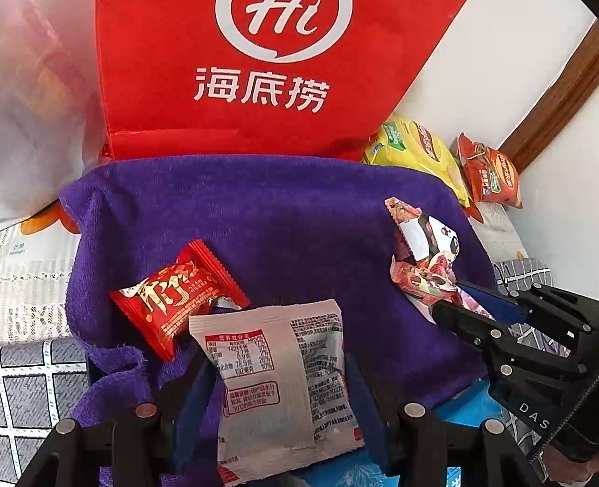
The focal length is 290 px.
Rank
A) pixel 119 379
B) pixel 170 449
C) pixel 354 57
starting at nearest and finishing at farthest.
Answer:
1. pixel 170 449
2. pixel 119 379
3. pixel 354 57

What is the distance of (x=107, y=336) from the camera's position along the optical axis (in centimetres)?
11.6

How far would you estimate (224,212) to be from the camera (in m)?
0.21

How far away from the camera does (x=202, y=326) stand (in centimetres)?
10.1

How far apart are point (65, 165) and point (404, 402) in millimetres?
256

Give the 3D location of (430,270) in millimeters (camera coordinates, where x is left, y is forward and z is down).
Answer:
(-92, 184, 16)

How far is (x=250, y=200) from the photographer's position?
222 millimetres

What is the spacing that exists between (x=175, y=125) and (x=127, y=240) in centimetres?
9.1

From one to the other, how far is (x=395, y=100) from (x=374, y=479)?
0.847ft

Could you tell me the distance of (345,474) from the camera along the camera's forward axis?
0.323 feet

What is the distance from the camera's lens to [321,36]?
155mm

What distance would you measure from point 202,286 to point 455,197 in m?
0.28

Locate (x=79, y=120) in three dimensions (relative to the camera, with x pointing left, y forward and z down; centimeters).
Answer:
(16.4, 15.8, -10.3)

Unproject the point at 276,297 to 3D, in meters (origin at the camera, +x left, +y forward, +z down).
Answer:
(0.016, 0.190, 0.036)

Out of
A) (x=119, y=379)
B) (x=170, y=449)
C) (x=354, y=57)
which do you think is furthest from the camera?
(x=354, y=57)

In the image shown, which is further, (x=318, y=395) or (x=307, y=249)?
(x=307, y=249)

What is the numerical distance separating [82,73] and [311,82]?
0.584 ft

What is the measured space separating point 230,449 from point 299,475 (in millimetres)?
41

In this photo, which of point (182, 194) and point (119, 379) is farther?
point (182, 194)

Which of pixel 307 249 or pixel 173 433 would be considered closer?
pixel 173 433

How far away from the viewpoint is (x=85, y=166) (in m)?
0.18

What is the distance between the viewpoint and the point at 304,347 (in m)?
0.11

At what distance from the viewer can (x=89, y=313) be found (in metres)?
0.11
